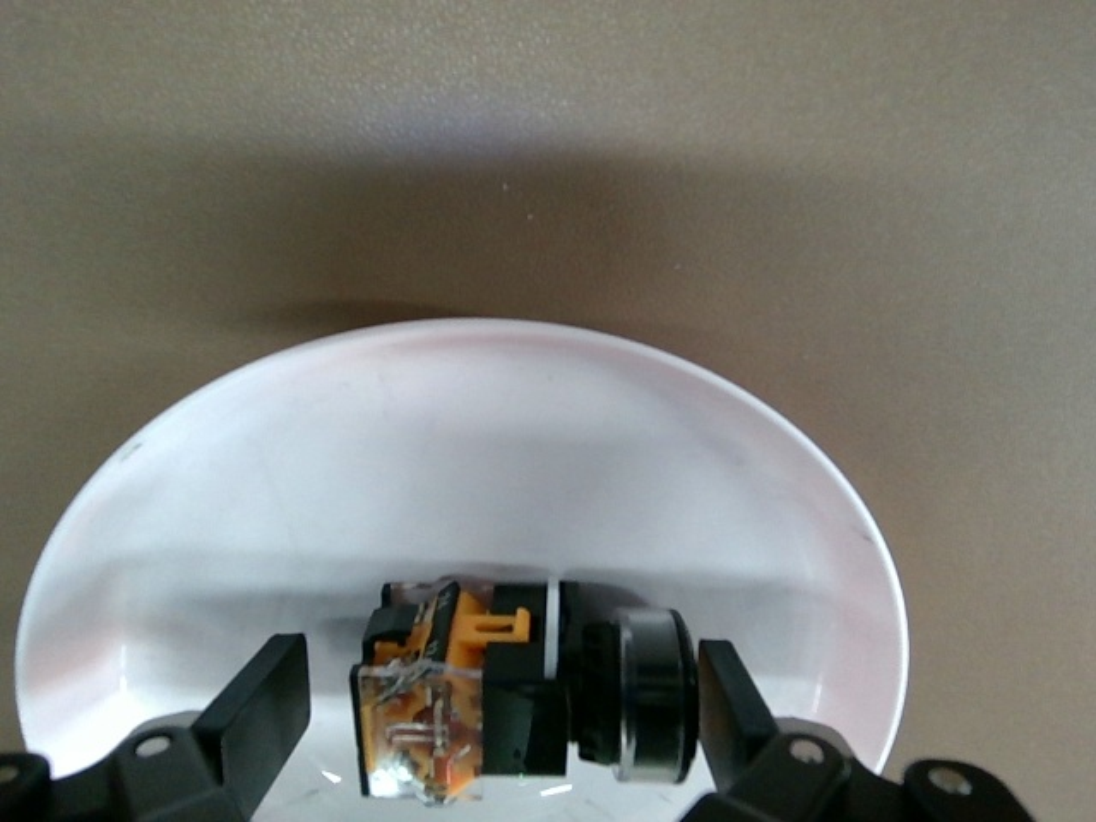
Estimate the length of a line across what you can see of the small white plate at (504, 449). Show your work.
Physical span ≈ 16.1 cm
Edges: (24, 606), (874, 522)
Apparent span = sqrt((874 - 24)^2 + (606 - 522)^2) = 854 px
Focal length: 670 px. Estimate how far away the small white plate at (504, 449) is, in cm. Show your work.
Distance = focal length * physical span / apparent span = 670 * 16.1 / 854 = 12.6 cm
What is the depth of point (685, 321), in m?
0.132
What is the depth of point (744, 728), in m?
0.115
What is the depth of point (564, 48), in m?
0.113
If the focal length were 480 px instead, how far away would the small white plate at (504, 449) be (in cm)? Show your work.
Distance = focal length * physical span / apparent span = 480 * 16.1 / 854 = 9.0 cm
